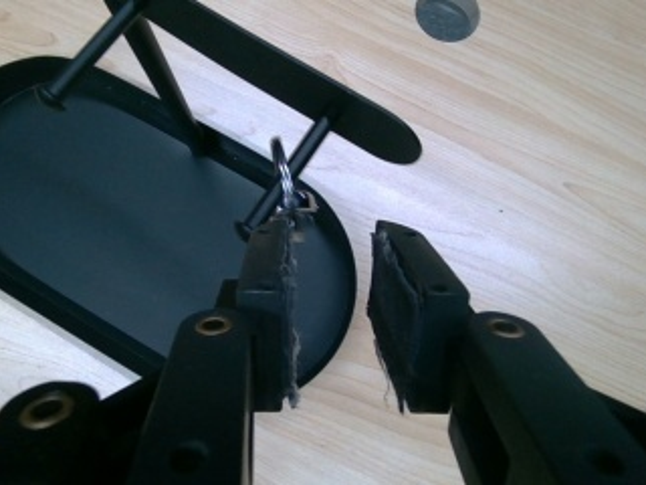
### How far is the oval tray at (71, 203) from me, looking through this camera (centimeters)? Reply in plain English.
In camera coordinates, the oval tray at (71, 203) has a depth of 29.5 cm.

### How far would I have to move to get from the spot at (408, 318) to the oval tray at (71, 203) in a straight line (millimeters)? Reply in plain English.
The Euclidean distance from the spot at (408, 318) to the oval tray at (71, 203) measures 289 mm.

